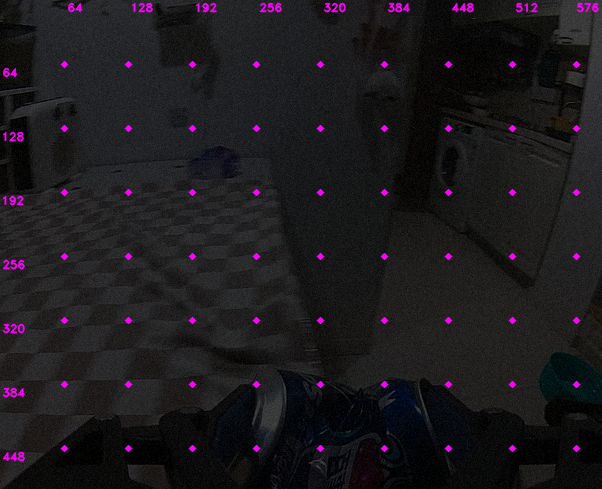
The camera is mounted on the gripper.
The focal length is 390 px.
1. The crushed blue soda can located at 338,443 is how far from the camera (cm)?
11.2 cm
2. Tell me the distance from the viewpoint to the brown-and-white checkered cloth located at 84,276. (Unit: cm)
46.3 cm
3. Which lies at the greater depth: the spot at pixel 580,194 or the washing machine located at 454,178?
the washing machine located at 454,178
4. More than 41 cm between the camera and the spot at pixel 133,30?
yes
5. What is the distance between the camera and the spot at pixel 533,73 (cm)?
243.9 cm
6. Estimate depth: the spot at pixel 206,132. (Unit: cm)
110.3 cm
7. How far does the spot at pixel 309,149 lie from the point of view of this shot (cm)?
115.7 cm
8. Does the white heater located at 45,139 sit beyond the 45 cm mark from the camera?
yes
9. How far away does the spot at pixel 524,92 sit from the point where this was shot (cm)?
259.8 cm
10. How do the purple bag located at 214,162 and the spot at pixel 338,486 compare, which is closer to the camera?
the spot at pixel 338,486
